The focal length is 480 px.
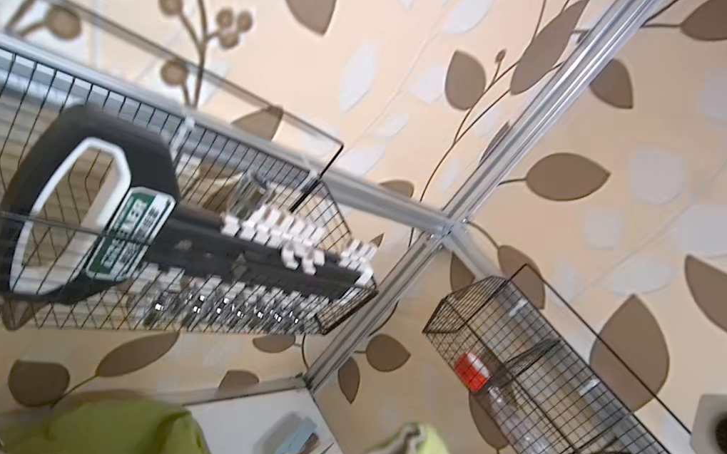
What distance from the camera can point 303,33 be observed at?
470 mm

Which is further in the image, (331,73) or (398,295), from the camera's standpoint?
(398,295)

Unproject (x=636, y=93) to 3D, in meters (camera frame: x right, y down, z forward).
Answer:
(0.384, -0.171, 0.754)

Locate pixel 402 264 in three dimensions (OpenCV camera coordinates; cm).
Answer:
(6.6, 6.9, 88.9)

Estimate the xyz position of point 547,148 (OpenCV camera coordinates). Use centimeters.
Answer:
(28.5, -11.0, 81.1)

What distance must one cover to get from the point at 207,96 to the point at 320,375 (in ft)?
2.178

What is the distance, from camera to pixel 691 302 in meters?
0.668

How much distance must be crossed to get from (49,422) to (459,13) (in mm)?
682

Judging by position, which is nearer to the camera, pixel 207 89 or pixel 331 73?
pixel 207 89

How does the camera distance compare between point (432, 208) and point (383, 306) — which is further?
point (383, 306)

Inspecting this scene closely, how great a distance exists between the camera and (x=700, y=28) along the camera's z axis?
28.54 inches

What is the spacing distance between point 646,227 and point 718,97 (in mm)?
172

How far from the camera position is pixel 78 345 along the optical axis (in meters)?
0.541

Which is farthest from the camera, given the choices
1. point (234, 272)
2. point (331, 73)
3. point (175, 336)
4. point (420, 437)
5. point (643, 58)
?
point (643, 58)

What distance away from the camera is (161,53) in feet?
1.304

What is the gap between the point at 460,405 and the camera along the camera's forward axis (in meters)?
0.828

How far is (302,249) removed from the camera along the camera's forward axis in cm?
39.0

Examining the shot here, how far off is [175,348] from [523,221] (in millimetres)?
577

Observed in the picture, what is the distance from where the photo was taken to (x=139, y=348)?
2.004ft

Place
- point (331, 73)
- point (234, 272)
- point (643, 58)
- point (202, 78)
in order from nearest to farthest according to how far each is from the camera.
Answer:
point (234, 272), point (202, 78), point (331, 73), point (643, 58)

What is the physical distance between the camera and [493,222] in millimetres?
837

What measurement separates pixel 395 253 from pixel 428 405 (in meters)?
0.267

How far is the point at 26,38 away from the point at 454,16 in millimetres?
426
